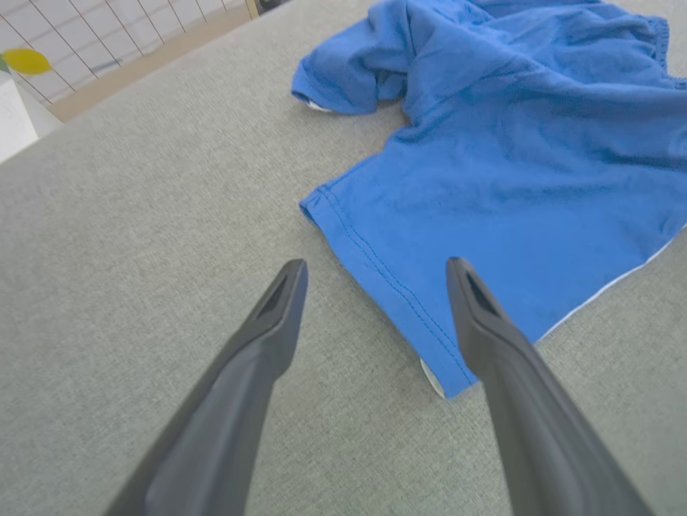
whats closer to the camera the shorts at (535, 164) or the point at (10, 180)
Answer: Looks like the shorts at (535, 164).
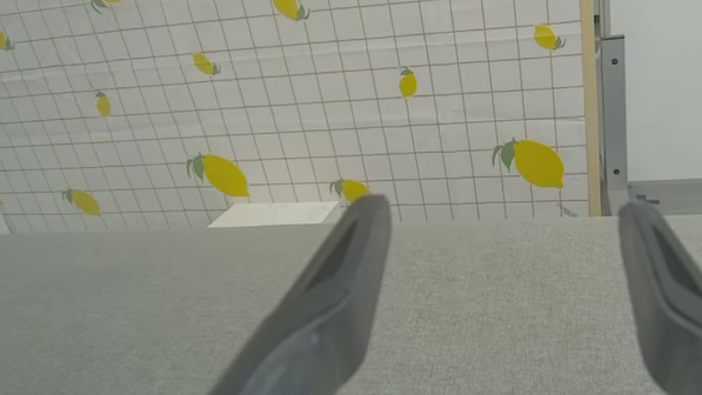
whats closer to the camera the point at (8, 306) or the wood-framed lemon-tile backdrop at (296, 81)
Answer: Looks like the point at (8, 306).
